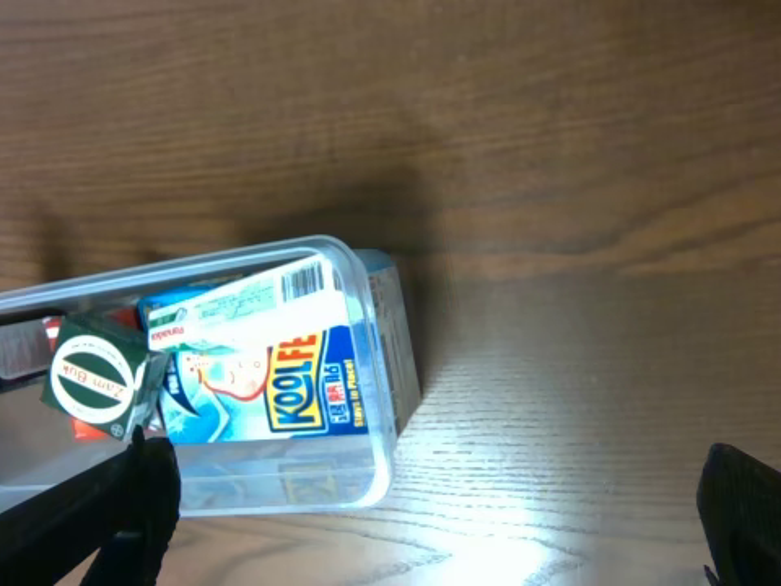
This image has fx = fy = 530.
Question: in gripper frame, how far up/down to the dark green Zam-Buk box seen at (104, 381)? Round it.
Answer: The up/down offset of the dark green Zam-Buk box seen at (104, 381) from the tool axis, in the gripper's own frame, is 4 inches down.

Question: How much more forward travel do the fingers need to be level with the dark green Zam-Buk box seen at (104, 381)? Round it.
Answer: That'd be 8 inches.

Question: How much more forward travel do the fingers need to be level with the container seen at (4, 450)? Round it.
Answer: That'd be 8 inches.

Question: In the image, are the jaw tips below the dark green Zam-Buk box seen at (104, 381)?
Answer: Yes.

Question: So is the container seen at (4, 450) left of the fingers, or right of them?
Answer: Left, as far as I can tell.

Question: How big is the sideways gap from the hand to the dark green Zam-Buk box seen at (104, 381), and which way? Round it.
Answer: For the dark green Zam-Buk box seen at (104, 381): 8 inches left.

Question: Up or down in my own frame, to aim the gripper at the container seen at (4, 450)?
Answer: In the tool frame, pointing straight at the container seen at (4, 450) requires the gripper to move down.

